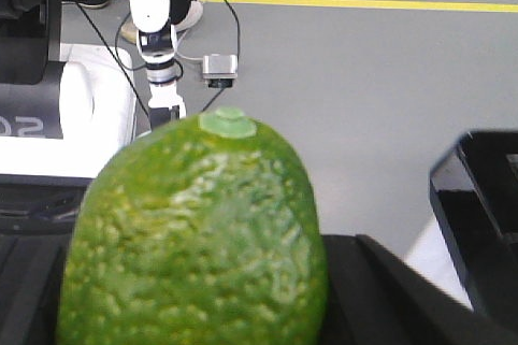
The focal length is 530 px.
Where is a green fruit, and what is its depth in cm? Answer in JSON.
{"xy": [193, 287], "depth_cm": 8.9}
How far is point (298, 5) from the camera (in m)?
2.211
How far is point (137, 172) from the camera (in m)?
0.100
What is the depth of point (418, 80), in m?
1.908
